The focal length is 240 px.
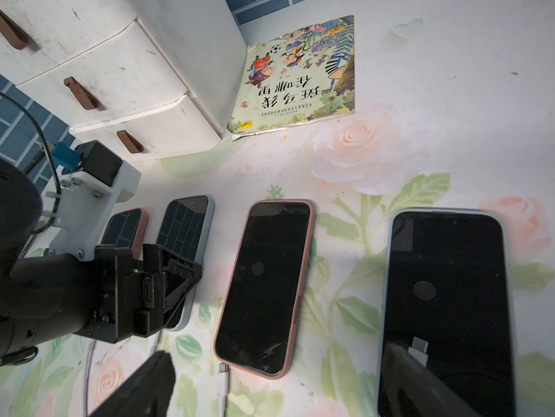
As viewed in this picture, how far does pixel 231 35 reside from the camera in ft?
1.242

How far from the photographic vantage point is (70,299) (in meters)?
0.158

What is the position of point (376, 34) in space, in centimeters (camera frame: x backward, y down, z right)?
(-34.0, -21.7, 13.2)

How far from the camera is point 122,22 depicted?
238 millimetres

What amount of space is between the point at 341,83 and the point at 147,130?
0.892 ft

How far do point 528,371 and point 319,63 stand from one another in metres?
0.359

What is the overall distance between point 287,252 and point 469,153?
181mm

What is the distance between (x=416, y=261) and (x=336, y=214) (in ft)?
0.259

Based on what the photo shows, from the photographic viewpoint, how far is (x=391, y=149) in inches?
9.93

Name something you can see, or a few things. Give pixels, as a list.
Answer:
- white cable [154,342]

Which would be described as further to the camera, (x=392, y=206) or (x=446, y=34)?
(x=446, y=34)

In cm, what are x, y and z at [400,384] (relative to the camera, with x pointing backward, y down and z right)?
(-8.1, 5.5, 4.1)

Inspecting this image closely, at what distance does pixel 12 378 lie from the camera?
315mm

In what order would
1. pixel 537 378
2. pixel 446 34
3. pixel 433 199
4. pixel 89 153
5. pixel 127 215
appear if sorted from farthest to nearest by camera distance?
pixel 127 215, pixel 446 34, pixel 433 199, pixel 89 153, pixel 537 378

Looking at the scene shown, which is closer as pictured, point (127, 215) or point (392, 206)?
point (392, 206)

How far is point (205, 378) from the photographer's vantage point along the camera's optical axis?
8.57 inches

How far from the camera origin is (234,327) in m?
0.220

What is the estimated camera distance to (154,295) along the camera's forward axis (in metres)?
0.182
